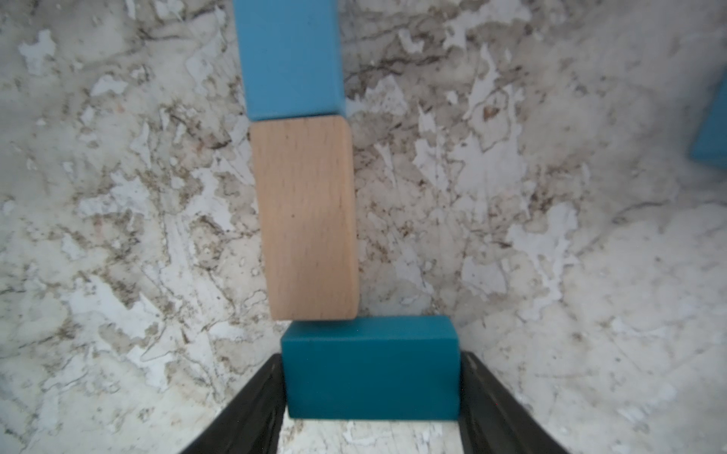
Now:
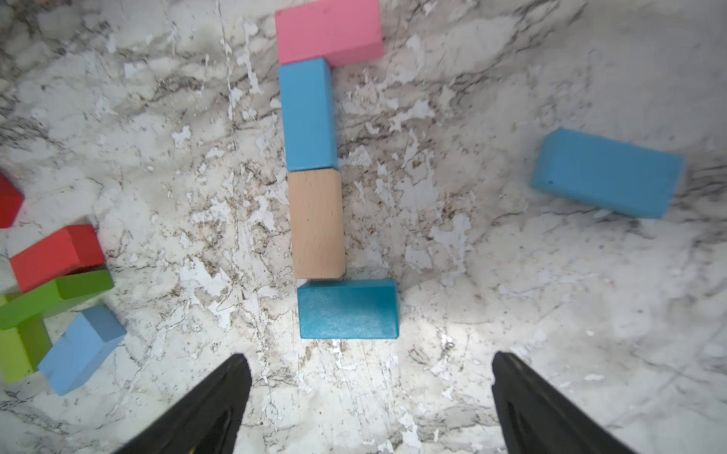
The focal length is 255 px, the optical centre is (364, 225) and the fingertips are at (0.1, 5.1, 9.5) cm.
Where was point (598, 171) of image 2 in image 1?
out of view
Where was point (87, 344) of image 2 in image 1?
out of view
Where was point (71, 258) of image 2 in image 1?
out of view
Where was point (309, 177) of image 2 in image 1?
[294, 133]
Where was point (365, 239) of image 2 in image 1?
[393, 245]
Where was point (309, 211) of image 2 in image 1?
[296, 200]
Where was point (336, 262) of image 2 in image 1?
[346, 292]
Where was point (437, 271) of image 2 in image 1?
[515, 298]
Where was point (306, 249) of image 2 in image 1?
[293, 269]
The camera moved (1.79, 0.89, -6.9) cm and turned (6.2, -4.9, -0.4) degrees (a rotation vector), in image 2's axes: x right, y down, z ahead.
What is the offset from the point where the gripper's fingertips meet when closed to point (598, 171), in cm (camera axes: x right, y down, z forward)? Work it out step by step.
Same point in image 1: out of view, so can't triangulate
Depth by eye ≈ 12.7 cm
Right of the camera ≈ 11.6 cm
Down from the camera ≈ -2.5 cm
Offset = (right, down, depth) - fingertips = (11.6, -2.5, 12.7) - (0.1, 5.1, 9.5) = (11.5, -7.6, 3.2) cm
If I closed now, would that point be between the fingertips? no
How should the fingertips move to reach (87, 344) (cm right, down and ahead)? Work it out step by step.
Same point in image 1: out of view, so can't triangulate
Depth by eye ≈ 17.9 cm
Right of the camera ≈ -19.6 cm
Down from the camera ≈ 7.8 cm
Offset = (right, down, depth) - fingertips = (-19.6, 7.8, 17.9) - (0.1, 5.1, 9.5) = (-19.7, 2.7, 8.4) cm
If I closed now, would that point be between the fingertips? no
